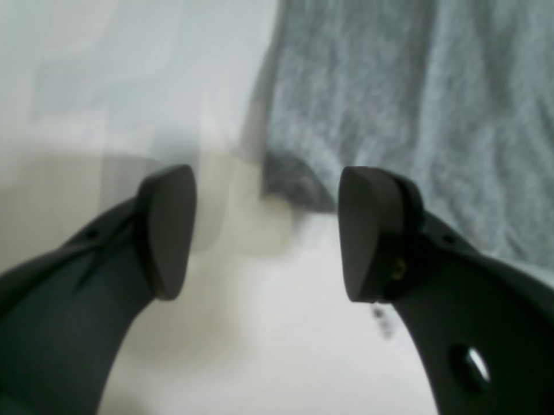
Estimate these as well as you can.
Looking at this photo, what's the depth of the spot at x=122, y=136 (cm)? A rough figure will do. 12 cm
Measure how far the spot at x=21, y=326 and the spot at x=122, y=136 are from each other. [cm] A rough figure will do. 9 cm
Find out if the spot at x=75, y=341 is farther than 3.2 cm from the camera Yes
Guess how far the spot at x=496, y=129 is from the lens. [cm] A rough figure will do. 15 cm
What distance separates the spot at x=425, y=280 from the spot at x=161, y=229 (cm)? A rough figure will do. 7 cm
